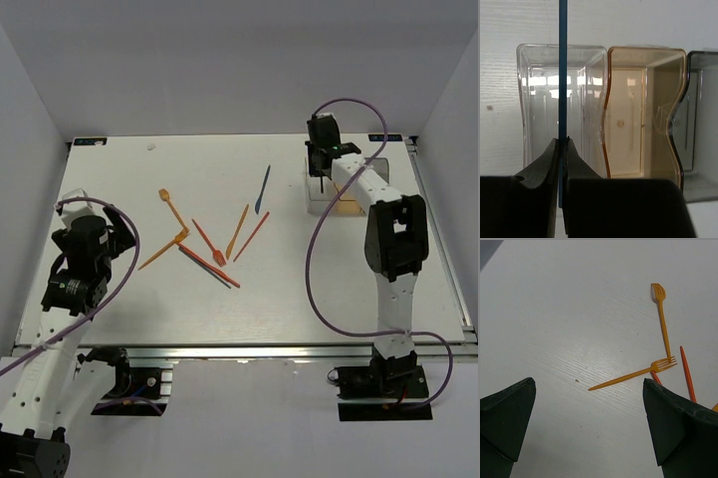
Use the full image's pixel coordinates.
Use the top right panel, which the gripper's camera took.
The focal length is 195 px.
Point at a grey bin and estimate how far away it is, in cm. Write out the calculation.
Location: (709, 57)
Endpoints: (700, 51), (700, 201)
Apparent size = 201 − 51 = 150 px
Physical size ≈ 16.0 cm
Depth = focal length × physical size ÷ apparent size = 195 × 16.0 ÷ 150 = 20.8 cm
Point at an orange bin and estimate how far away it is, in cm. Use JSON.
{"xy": [645, 50], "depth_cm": 18.1}
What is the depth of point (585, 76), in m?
0.24
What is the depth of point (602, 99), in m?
0.20
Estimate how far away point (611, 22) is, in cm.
23.9
